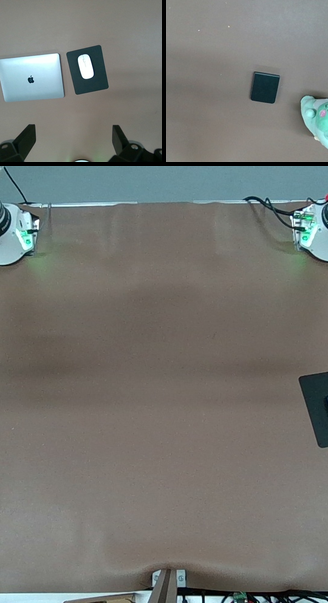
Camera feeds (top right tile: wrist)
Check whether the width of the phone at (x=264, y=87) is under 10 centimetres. yes
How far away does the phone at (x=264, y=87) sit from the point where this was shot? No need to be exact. 61 centimetres
